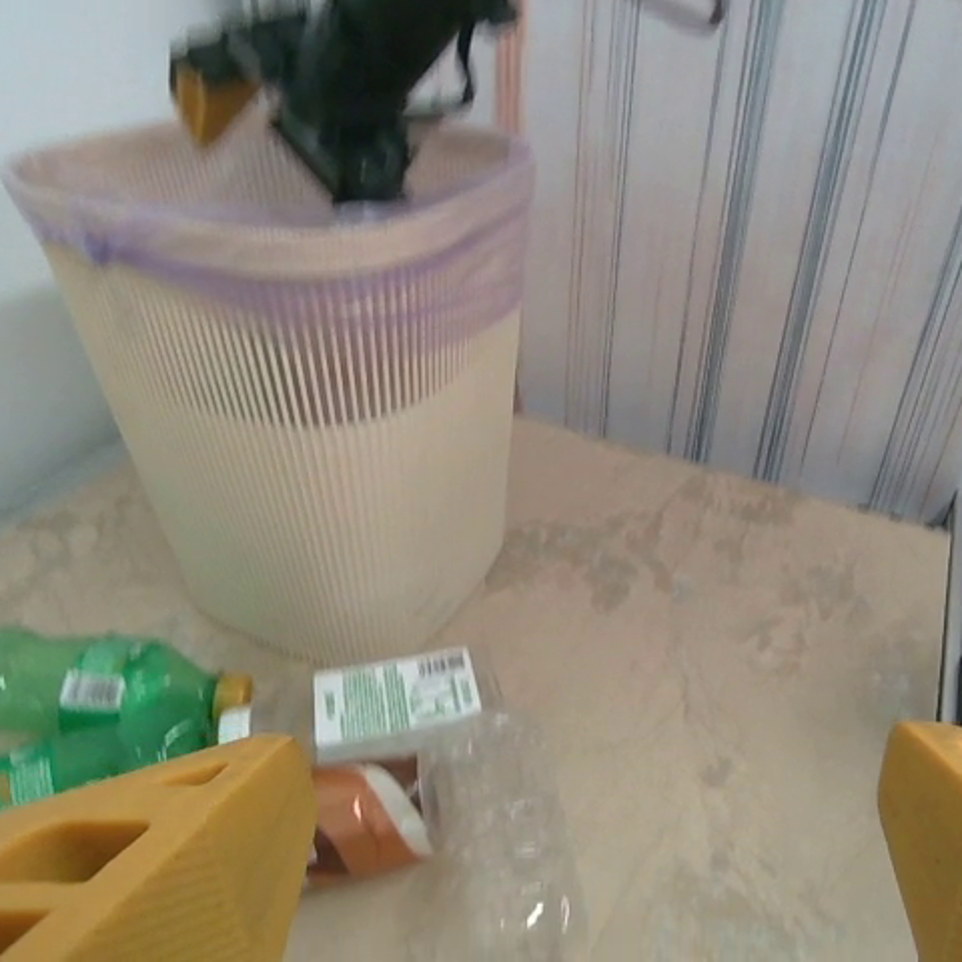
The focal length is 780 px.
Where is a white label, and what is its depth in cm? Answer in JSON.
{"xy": [397, 696], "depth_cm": 45.5}
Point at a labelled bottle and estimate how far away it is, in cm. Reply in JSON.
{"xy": [361, 712], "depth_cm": 44.4}
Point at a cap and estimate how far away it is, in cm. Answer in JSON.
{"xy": [233, 692], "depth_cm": 46.5}
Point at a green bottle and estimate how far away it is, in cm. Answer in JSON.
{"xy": [19, 680], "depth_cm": 43.3}
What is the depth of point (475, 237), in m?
0.411
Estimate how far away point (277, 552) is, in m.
0.453
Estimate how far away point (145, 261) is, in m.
0.351
